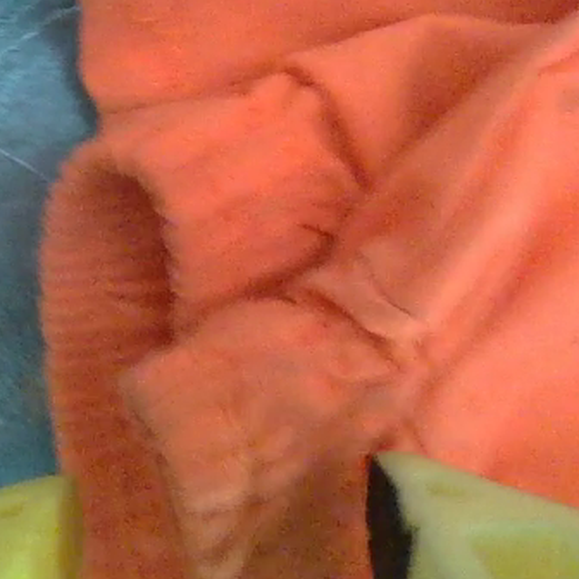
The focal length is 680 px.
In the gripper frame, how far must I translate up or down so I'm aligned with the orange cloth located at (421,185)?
up by 3.3 centimetres
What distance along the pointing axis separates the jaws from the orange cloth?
3.1 centimetres
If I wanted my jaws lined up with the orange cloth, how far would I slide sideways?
right by 3.1 centimetres
